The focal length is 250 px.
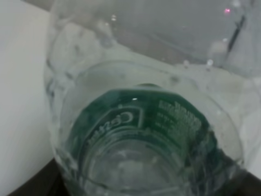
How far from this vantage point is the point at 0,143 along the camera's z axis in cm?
17.6

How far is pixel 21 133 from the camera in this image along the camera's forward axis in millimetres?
184
